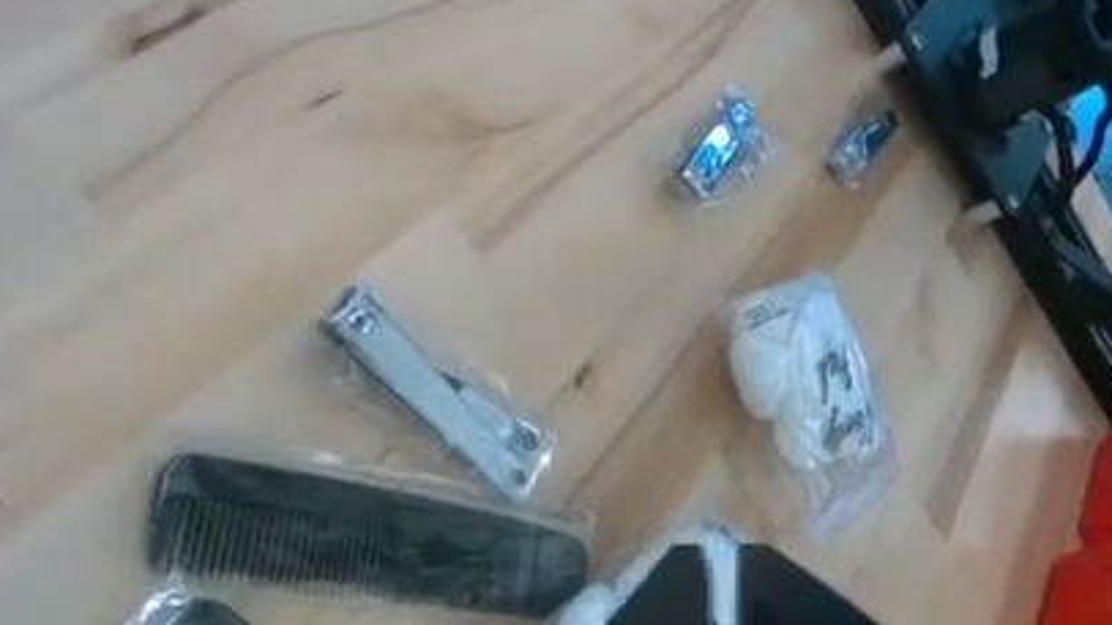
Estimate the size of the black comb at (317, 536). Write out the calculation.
Real span ≈ 12.5 cm
Edge pixels: (151, 509), (584, 581)
Apparent span = √((584 - 151)² + (581 - 509)²) = 439 px
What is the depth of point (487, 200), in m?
0.297
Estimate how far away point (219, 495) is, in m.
0.220
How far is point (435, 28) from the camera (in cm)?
30.0
